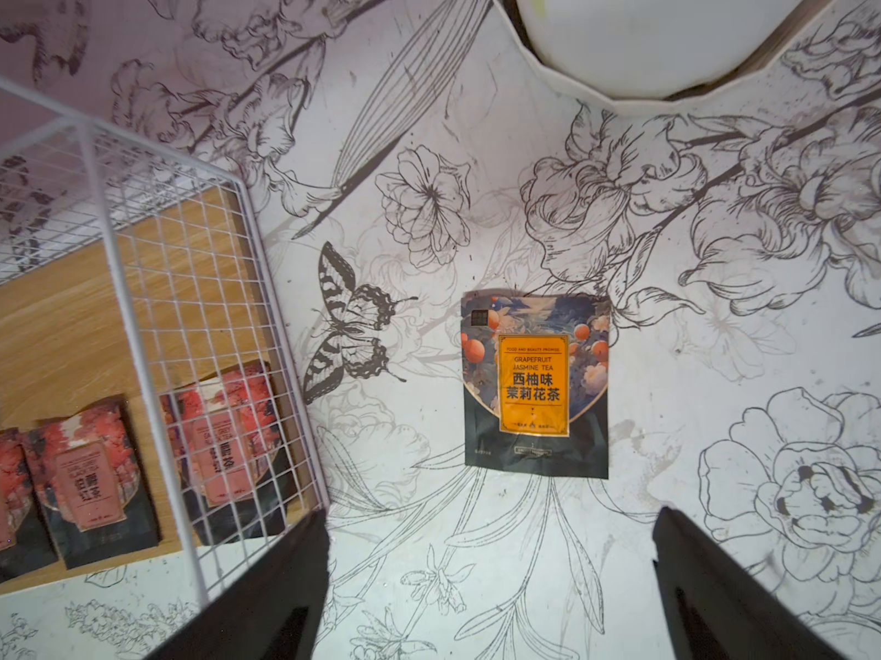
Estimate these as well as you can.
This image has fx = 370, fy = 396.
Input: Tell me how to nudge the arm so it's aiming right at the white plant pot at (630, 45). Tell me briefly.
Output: Approximately 2.0 inches right and 4.4 inches up.
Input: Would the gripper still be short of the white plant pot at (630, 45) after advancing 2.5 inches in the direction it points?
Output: Yes
